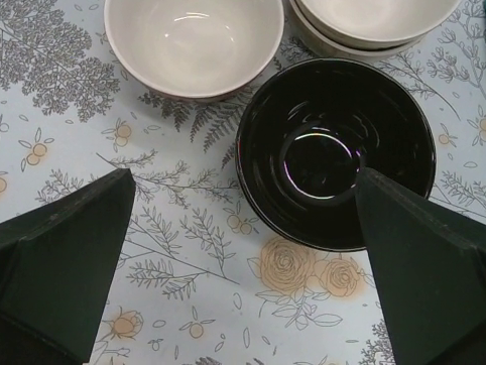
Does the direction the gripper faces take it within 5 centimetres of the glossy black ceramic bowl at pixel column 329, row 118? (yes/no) no
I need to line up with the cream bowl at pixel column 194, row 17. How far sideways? left: 4.3 centimetres
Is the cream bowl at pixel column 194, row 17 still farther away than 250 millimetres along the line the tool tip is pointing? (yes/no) no
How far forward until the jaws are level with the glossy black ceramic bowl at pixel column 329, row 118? around 9.6 centimetres
